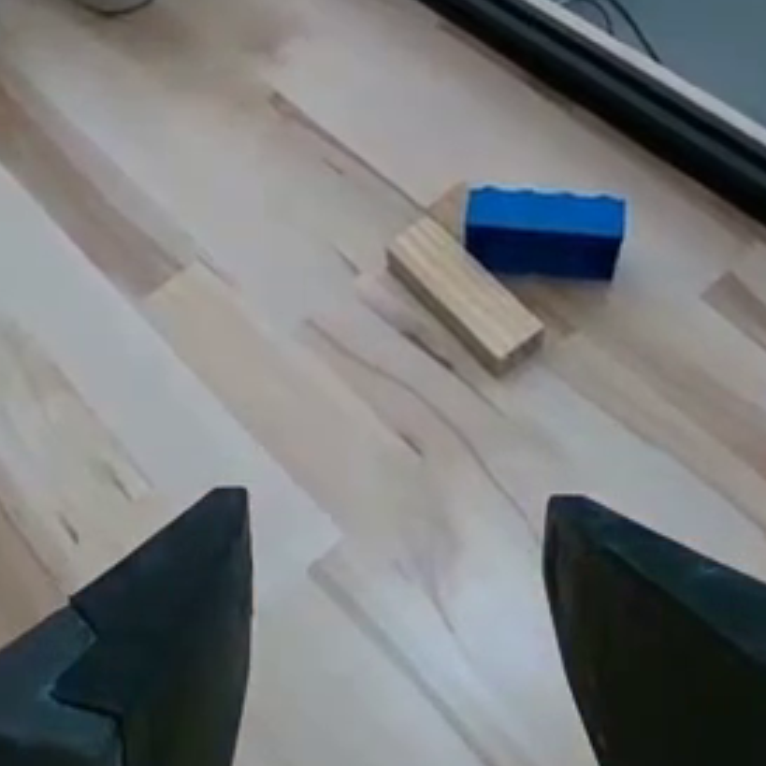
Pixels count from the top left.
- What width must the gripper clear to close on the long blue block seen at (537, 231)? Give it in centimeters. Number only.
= 3.5
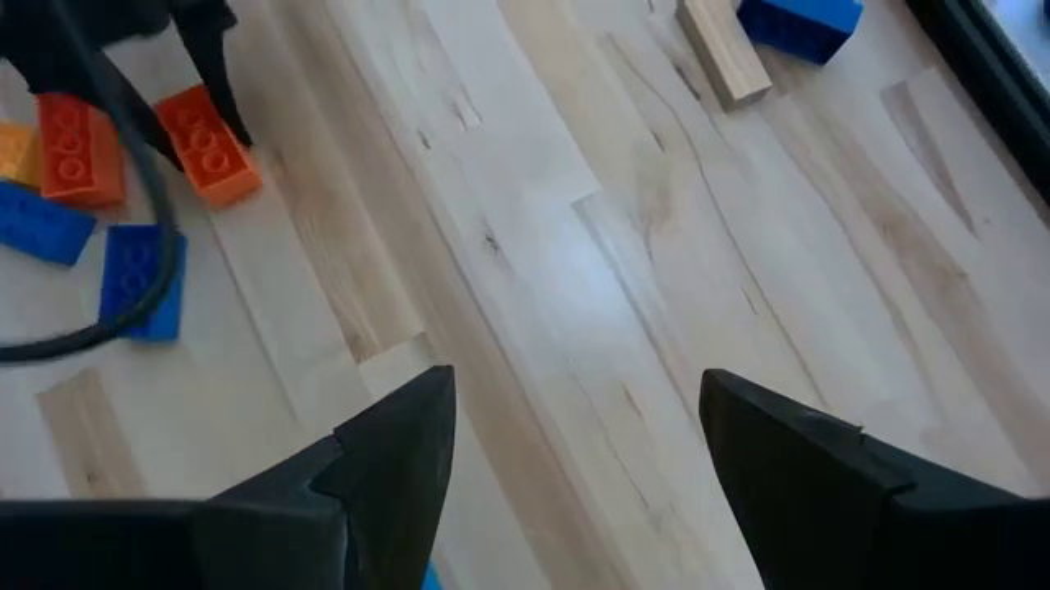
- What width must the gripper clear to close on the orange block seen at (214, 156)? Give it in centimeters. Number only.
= 3.2
